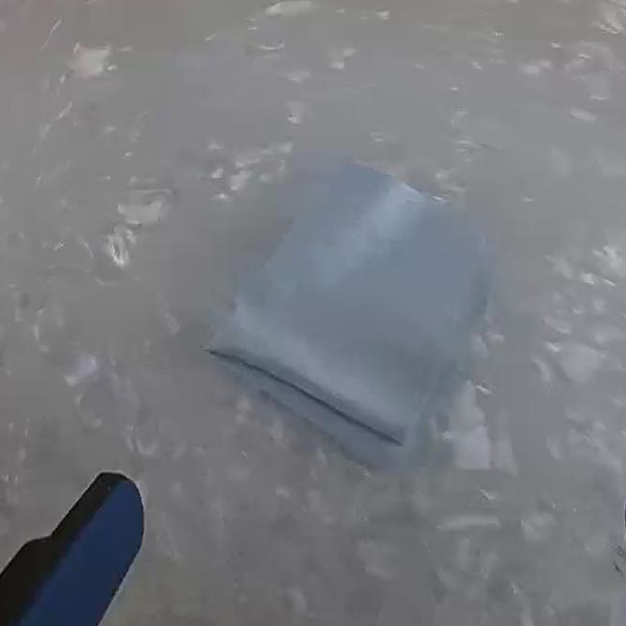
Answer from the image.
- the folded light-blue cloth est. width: 6.9 centimeters.
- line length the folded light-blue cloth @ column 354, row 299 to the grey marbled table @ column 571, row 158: 9.8 centimeters.
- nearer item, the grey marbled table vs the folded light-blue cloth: The folded light-blue cloth.
